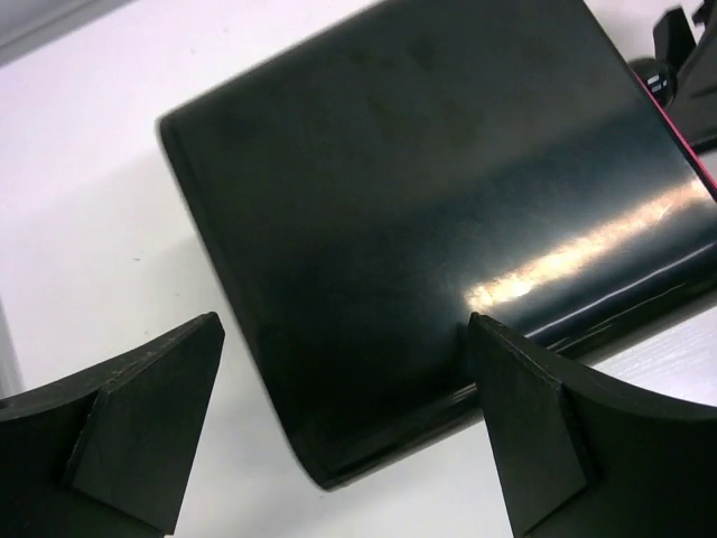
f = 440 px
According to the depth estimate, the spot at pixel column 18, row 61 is 43.8cm from the camera.
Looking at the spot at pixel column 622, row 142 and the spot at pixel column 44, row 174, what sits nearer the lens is the spot at pixel column 622, row 142.
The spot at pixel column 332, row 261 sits 17.9cm from the camera.
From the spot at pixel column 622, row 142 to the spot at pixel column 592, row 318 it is 7.1cm.
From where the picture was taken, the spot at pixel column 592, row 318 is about 16.6cm away.
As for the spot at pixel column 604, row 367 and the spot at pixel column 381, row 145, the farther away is the spot at pixel column 604, row 367.
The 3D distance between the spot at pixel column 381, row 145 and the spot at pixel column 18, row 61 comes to 46.3cm.
